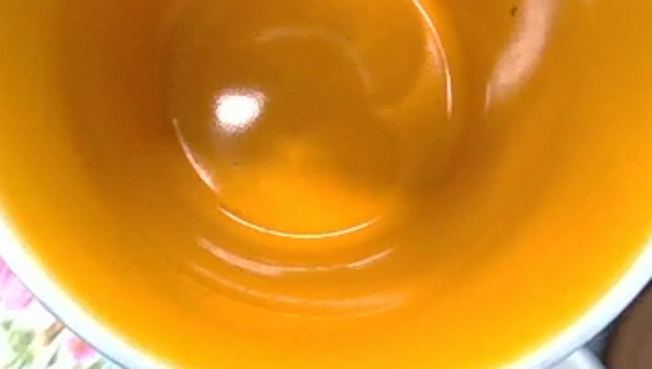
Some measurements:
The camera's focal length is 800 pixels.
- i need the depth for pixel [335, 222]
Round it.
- 15 cm.
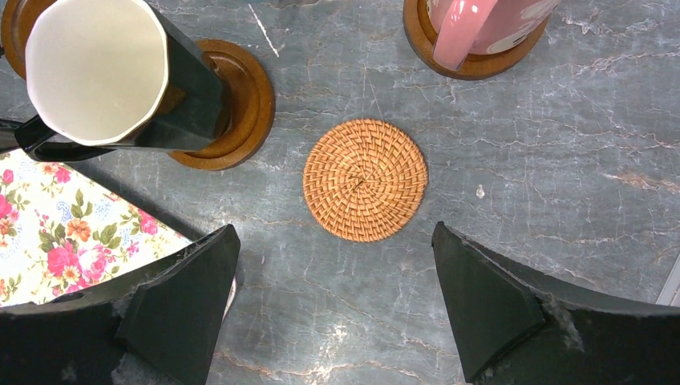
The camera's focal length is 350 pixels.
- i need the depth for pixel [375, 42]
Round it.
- 28 cm.
